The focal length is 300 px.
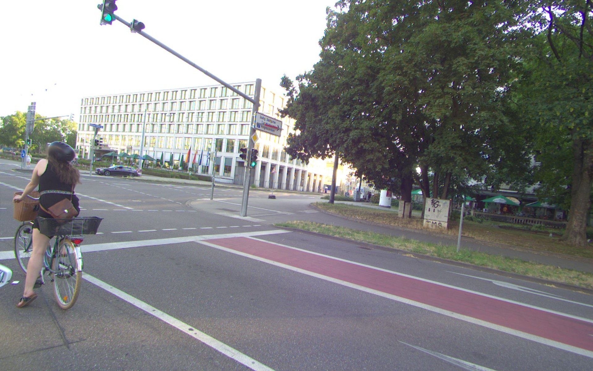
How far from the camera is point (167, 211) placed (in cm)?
1319

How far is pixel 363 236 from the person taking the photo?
11882 mm

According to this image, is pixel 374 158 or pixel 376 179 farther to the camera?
pixel 376 179

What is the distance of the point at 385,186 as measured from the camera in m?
23.4

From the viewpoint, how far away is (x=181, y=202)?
1800cm

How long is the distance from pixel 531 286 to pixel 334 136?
10.8 metres

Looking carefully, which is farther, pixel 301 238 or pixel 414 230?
pixel 414 230

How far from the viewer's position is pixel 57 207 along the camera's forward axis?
3.15 metres

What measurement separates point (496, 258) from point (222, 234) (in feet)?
30.4

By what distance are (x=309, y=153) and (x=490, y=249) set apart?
414 inches

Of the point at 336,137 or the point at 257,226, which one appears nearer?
the point at 257,226

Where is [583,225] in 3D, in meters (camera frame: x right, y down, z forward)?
(13.27, 1.42, 14.14)

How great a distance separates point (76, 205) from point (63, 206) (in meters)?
0.18

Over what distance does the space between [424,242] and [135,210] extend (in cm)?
1157

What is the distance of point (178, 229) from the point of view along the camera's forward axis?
29.4 ft

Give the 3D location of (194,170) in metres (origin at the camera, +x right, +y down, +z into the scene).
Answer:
(-23.27, -5.15, 68.65)

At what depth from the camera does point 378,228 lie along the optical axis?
602 inches

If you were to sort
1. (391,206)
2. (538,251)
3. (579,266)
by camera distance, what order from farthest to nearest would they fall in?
(391,206) → (538,251) → (579,266)

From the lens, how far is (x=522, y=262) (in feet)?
33.0

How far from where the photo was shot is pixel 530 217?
41808 mm

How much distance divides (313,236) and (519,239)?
35.3ft

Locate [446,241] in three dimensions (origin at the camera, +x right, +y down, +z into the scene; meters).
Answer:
(6.45, 2.01, 13.24)

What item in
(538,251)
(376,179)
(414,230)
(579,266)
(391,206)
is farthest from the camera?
(391,206)
